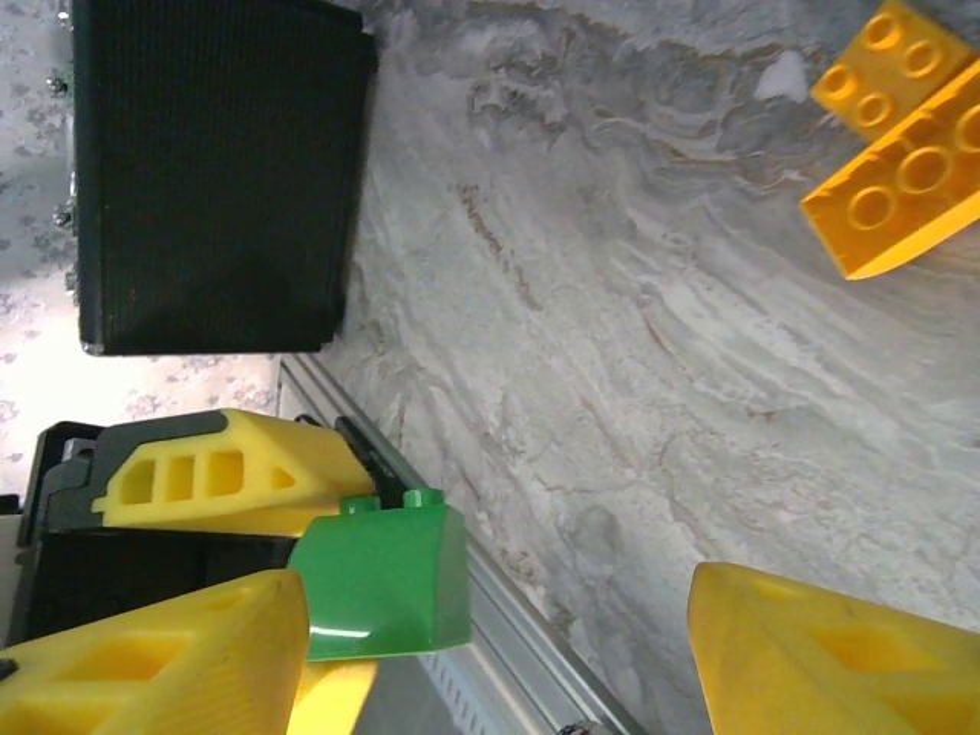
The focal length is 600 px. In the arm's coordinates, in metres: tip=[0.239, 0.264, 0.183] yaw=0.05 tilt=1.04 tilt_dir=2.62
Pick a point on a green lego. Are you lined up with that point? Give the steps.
Green lego: at (385, 582)
Going straight down, the gripper lands at: (928, 486)
Error right in the picture ≈ -0.027 m
Error up in the picture ≈ -0.004 m
Picture right, in the arm's axes = (cos(yaw), sin(yaw)) = (cos(0.05), sin(0.05)) = (0.999, 0.050)
Picture up, in the arm's axes = (-sin(yaw), cos(yaw)) = (-0.050, 0.999)
Move = error right × picture right + error up × picture up = -0.027 × (0.999, 0.050) + (-0.004) × (-0.050, 0.999) = (-0.027, -0.005) m
Target = tip + move = (0.239, 0.264) + (-0.027, -0.005) = (0.212, 0.259) m
Distance to move = √((-0.027)² + (-0.005)²) = 0.027 m
Lined up (within 0.02 m)? 0.027 ≥ 0.02, so no
